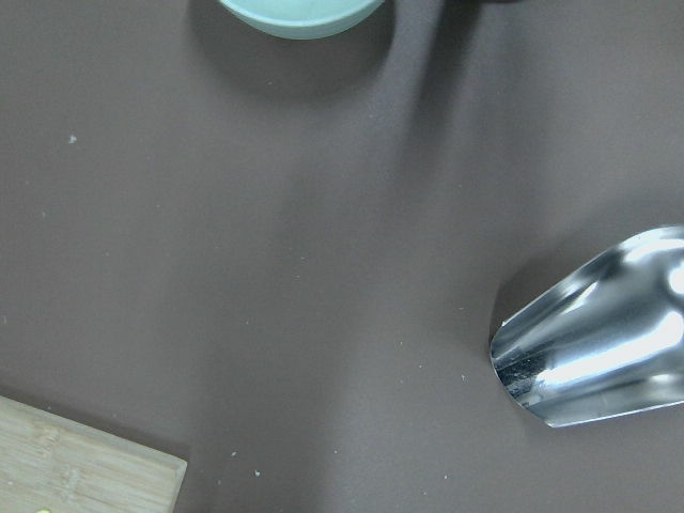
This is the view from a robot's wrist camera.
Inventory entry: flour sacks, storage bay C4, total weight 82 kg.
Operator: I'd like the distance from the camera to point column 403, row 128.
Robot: 31.4 centimeters
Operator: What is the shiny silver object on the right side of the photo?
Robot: It looks like a metal scoop.
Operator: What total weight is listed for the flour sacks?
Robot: The total weight listed is 82 kg.
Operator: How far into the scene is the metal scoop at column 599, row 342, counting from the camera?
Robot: 28.4 centimeters
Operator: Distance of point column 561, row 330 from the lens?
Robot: 28.7 centimeters
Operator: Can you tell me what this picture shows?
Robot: It shows a dark brownish-grey surface with a shiny metal scoop on the right, part of a pale green bowl at the top, and the corner of a light wooden board at the bottom left.
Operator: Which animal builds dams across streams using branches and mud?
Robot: Beavers build dams across streams using branches and mud.
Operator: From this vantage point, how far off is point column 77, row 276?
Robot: 31.9 centimeters
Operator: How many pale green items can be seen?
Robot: Just one.
